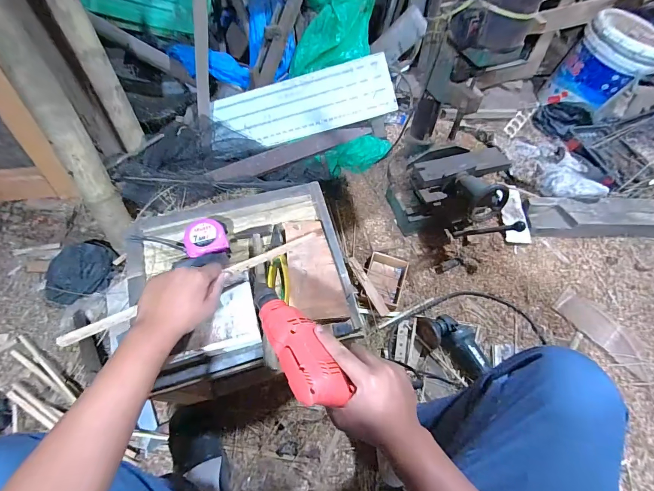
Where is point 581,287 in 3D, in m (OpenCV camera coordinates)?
(0.807, 0.133, 1.044)

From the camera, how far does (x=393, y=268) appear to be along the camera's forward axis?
3.429 ft

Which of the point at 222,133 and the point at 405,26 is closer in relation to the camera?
the point at 222,133

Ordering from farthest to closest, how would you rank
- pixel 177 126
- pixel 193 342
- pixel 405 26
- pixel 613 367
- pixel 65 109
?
pixel 405 26
pixel 177 126
pixel 613 367
pixel 65 109
pixel 193 342

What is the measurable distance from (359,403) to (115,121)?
43.48 inches

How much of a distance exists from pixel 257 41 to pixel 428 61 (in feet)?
2.34

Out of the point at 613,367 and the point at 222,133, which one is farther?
the point at 222,133

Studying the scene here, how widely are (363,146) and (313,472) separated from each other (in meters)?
1.00

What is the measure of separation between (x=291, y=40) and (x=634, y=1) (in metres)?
1.93

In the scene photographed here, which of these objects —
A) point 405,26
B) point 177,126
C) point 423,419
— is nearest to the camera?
point 423,419

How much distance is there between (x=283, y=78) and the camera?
1223mm

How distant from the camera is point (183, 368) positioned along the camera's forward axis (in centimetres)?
53.2

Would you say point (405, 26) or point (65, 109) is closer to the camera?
point (65, 109)

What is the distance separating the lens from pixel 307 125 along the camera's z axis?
1184mm

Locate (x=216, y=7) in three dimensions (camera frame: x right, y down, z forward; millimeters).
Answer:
(-437, -941, 1303)

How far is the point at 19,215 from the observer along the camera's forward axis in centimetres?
115.9

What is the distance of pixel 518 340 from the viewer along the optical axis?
0.95 meters

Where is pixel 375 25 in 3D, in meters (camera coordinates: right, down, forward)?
(0.230, -1.038, 1.556)

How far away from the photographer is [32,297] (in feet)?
3.22

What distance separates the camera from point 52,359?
2.913 ft

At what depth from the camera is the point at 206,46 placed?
112.1cm

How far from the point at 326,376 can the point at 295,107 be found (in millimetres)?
1052

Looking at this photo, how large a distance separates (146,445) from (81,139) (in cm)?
78.2
